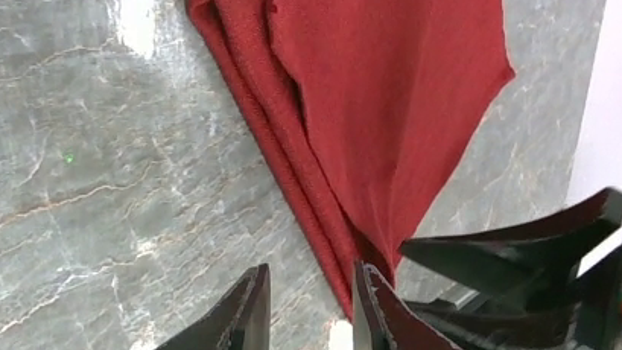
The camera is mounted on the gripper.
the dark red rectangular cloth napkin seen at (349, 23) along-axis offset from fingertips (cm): 18
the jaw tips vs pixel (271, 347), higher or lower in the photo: higher
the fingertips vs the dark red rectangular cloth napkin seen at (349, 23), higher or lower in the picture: lower
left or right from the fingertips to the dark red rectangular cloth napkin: right
